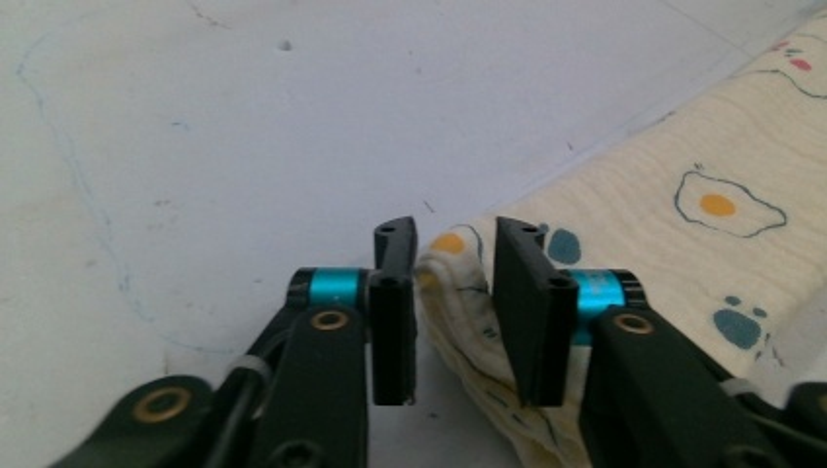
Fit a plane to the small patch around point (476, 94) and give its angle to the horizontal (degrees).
0 deg
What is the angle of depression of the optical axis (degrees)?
58 deg
